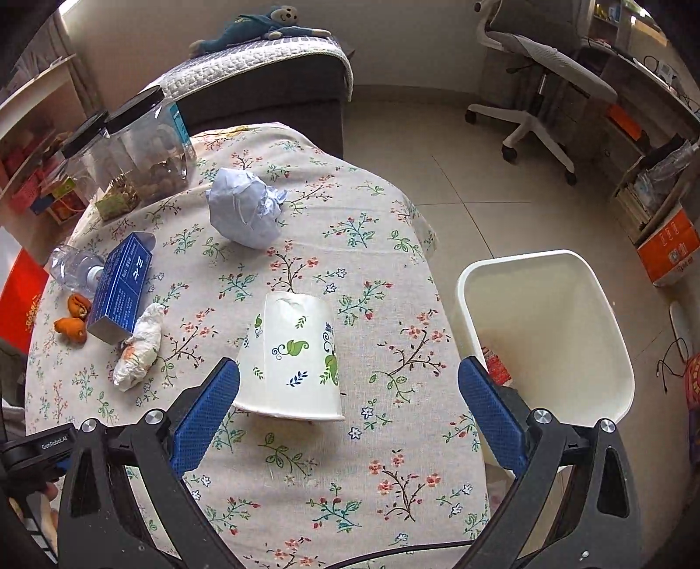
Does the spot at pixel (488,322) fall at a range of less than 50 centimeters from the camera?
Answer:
yes
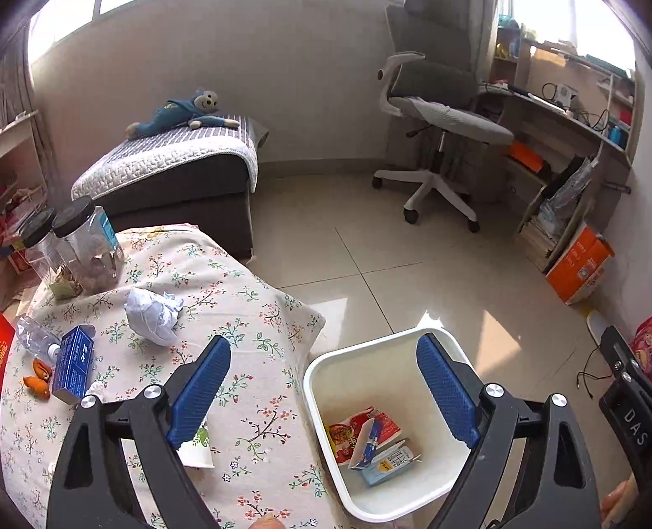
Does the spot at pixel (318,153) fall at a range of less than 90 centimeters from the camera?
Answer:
no
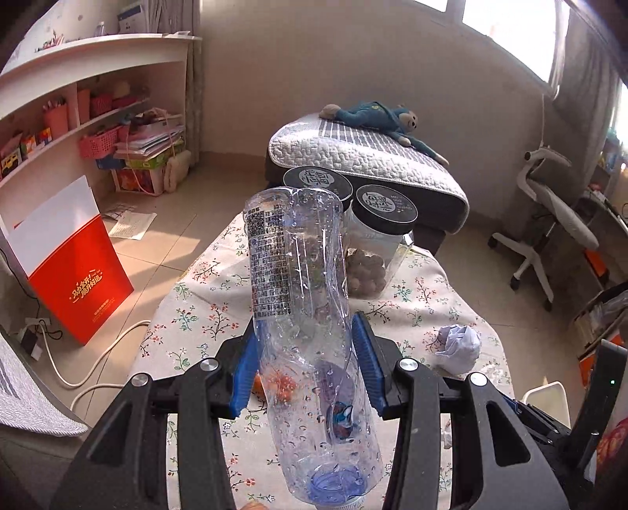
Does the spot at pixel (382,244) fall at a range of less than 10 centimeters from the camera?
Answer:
no
